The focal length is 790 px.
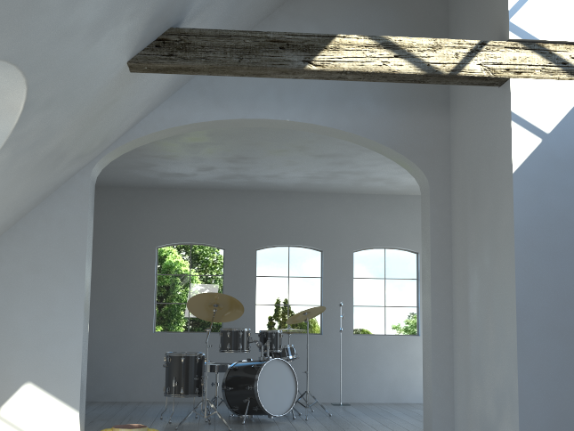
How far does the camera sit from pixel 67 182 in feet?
19.2

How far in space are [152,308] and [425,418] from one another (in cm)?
564

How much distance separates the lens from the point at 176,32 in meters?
4.78

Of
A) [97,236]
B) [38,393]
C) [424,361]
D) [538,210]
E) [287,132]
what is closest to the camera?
[538,210]

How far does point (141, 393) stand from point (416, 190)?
469 centimetres

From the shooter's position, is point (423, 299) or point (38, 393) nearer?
point (38, 393)

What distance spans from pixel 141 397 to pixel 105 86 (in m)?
6.76

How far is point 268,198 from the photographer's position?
36.7 ft

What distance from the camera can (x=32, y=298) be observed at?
5705mm

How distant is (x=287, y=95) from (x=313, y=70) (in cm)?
126

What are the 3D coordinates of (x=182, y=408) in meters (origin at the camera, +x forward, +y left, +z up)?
(9.88, 1.31, -2.42)

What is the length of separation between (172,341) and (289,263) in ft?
6.46

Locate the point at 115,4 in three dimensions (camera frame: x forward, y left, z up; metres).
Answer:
(3.94, 0.86, 1.05)

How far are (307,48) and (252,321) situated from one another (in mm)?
6616

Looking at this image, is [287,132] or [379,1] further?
[287,132]

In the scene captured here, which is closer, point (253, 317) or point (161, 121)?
point (161, 121)

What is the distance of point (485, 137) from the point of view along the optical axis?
5.34m

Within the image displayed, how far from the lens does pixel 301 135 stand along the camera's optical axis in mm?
7947

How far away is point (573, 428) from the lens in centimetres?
464

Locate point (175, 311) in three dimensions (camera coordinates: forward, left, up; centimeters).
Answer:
(1097, 155, -133)

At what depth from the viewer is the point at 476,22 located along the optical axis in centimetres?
560

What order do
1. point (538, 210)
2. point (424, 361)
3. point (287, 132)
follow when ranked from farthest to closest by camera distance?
point (287, 132) > point (424, 361) > point (538, 210)

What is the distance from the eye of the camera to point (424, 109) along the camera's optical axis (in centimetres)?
617
